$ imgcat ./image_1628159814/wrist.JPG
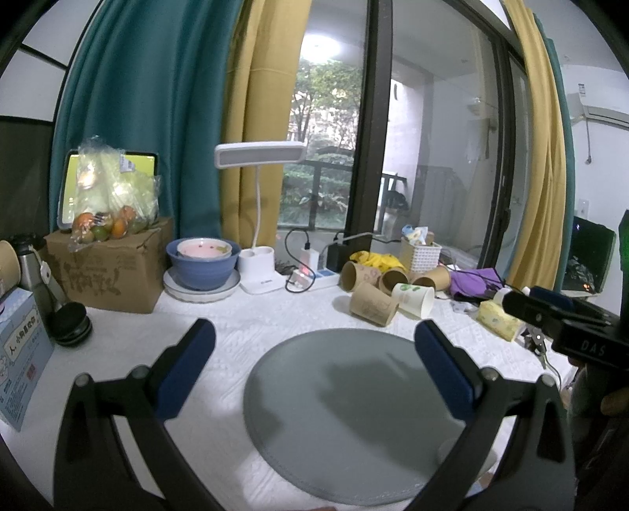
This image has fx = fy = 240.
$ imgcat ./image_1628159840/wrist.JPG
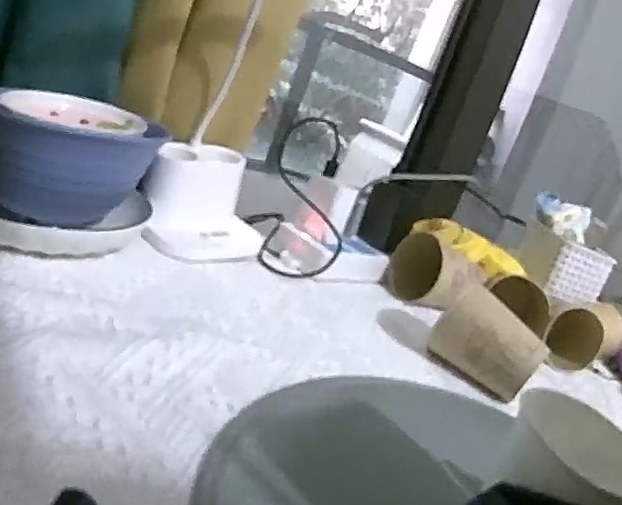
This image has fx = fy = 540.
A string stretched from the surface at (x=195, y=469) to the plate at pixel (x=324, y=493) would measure 6.0 cm.
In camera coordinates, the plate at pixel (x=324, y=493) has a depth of 22.1 cm.
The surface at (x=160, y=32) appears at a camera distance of 42.4 cm.
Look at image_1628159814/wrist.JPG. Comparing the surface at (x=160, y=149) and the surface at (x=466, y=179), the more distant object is the surface at (x=466, y=179).
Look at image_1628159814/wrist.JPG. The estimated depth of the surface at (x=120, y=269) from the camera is 31.1 cm.
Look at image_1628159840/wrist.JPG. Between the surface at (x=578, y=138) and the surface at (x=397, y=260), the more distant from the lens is the surface at (x=578, y=138).
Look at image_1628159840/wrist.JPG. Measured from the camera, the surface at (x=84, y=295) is 31.2 cm away.
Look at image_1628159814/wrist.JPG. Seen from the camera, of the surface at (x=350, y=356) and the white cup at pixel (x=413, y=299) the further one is the white cup at pixel (x=413, y=299).
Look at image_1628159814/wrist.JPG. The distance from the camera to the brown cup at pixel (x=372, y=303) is 44.0 cm.
